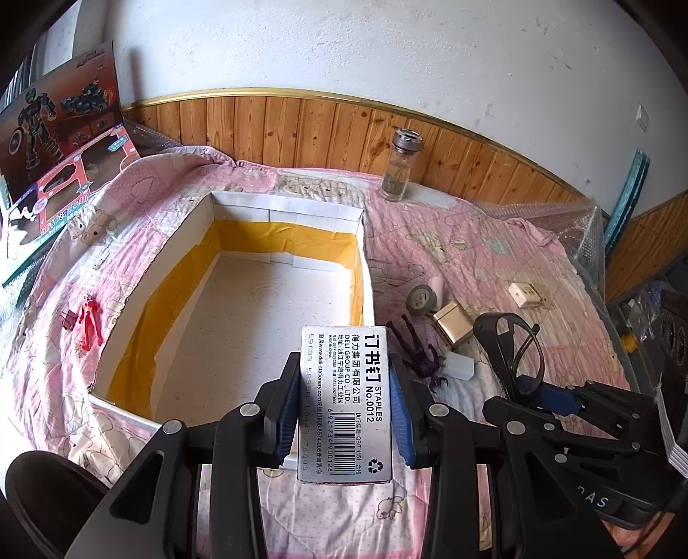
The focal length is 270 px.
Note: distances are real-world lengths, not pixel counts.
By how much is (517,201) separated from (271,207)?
0.78 metres

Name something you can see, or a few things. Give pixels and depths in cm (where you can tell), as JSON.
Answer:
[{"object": "toy package", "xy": [56, 142]}, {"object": "white container", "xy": [288, 211], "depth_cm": 34.9}]

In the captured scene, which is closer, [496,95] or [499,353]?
[499,353]

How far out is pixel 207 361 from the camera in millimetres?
289

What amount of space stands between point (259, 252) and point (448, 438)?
1.288 feet

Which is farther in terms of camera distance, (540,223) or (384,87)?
(540,223)

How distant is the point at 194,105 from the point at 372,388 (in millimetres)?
822

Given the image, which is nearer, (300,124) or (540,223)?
(300,124)

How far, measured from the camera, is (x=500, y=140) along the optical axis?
0.57 metres

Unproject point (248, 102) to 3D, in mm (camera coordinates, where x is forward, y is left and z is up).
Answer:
(533, 250, 499)

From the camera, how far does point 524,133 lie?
534 mm

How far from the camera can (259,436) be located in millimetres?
70

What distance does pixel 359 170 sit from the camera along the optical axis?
0.69 metres

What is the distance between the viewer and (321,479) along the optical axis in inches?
3.22

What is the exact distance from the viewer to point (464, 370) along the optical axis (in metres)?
0.32

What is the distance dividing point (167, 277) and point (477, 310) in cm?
47.6

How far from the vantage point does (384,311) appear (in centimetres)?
39.4

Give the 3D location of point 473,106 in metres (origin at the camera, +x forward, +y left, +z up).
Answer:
(0.514, -0.345, 0.494)
